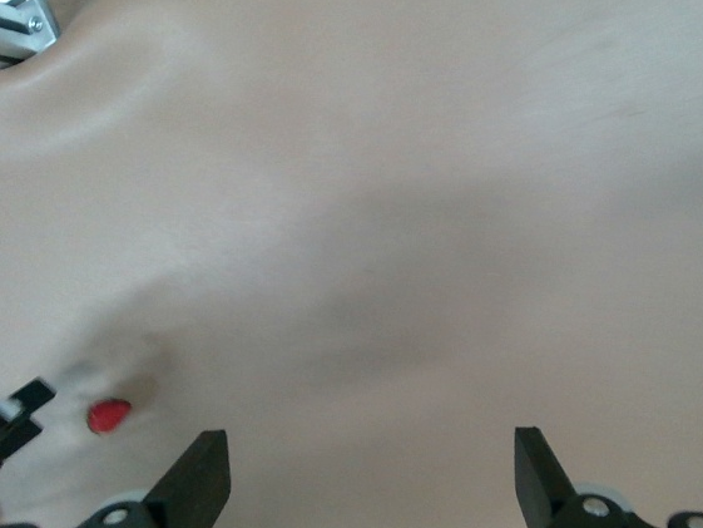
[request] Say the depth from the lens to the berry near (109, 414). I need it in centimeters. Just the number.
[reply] 47.8
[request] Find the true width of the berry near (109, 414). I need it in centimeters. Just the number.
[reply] 3.9
